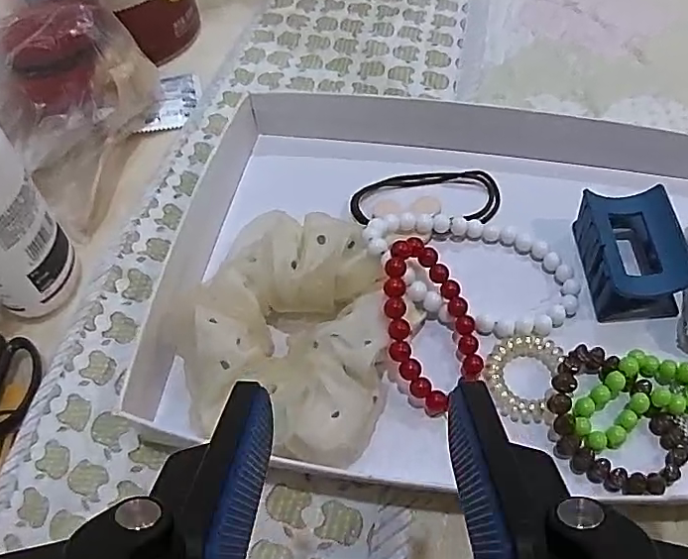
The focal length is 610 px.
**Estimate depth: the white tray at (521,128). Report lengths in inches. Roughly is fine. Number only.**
13

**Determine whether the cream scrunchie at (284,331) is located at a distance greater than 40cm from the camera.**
No.

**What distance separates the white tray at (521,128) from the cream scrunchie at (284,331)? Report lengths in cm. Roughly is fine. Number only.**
18

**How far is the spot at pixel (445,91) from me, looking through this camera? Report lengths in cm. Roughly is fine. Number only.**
39

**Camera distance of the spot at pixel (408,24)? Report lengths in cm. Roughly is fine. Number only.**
44

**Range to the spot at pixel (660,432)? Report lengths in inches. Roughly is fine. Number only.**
10

